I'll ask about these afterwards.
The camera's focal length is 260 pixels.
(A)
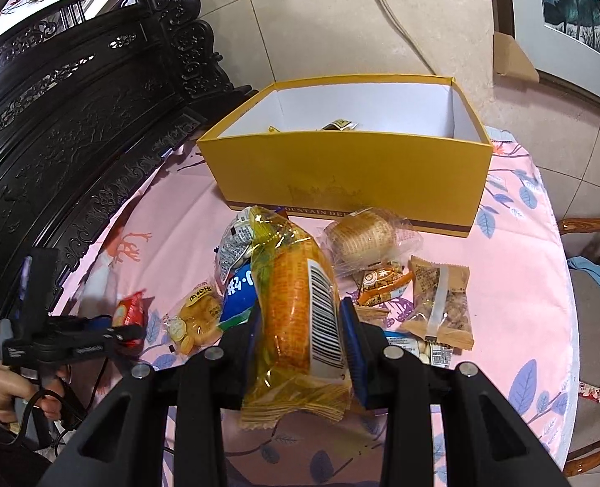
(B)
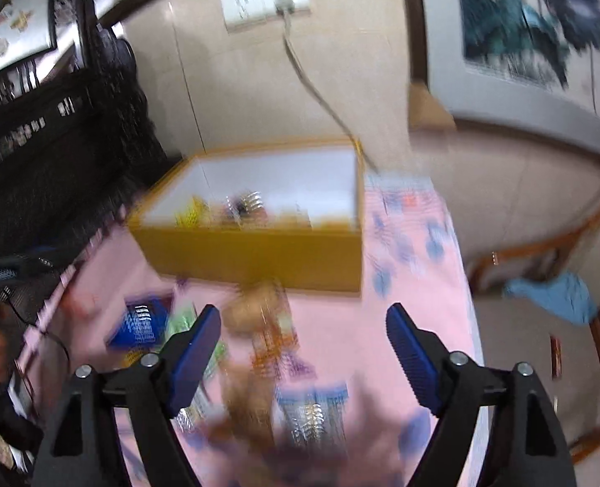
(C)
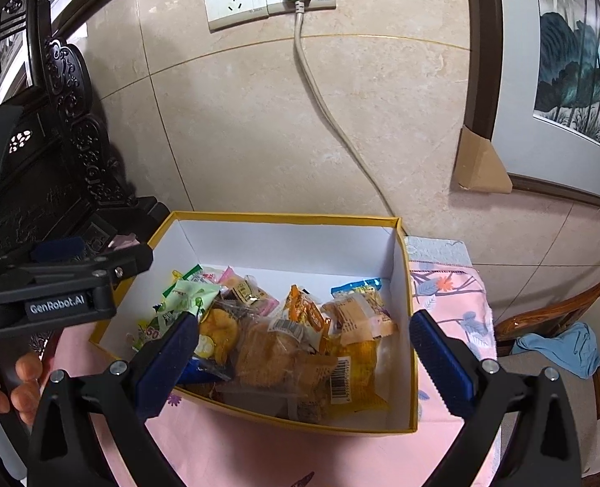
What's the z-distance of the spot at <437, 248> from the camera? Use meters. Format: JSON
{"answer_m": 0.398}
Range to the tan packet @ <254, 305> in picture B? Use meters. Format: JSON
{"answer_m": 0.255}
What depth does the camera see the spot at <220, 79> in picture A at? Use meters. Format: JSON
{"answer_m": 0.451}
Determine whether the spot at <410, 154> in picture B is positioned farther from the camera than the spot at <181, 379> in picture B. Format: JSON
{"answer": true}
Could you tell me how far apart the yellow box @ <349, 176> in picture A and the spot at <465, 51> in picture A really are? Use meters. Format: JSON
{"answer_m": 0.391}
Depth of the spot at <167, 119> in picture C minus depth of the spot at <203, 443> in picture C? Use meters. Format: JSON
{"answer_m": 0.137}
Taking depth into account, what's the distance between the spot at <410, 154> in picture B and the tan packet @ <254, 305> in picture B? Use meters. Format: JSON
{"answer_m": 0.446}
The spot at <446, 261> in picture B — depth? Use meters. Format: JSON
{"answer_m": 0.326}
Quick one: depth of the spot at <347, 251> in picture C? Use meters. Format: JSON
{"answer_m": 0.335}
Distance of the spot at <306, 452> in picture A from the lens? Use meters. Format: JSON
{"answer_m": 0.154}
